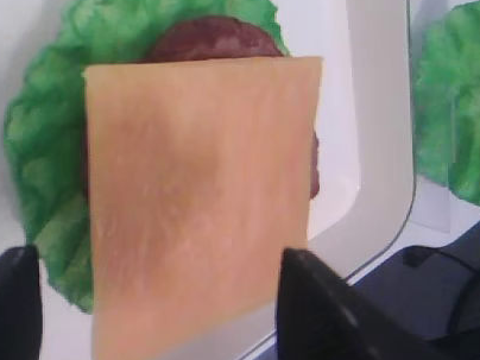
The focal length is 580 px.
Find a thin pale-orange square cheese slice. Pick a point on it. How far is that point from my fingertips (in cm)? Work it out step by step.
Where the fingertips would meet: pixel (162, 271), depth ≈ 12.1 cm
Thin pale-orange square cheese slice: pixel (197, 194), depth ≈ 16.3 cm
Ahead = object depth − fingertip depth = 16.3 − 12.1 = 4.2 cm
Right of the fingertips ≈ 1.0 cm
Down from the fingertips ≈ -1.2 cm
Straight-line distance = √(ahead² + right² + down²) = √(4.2² + 1.0² + (-1.2)²) = 4.5 cm
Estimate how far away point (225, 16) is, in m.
0.179
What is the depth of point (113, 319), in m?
0.157
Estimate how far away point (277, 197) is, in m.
0.182
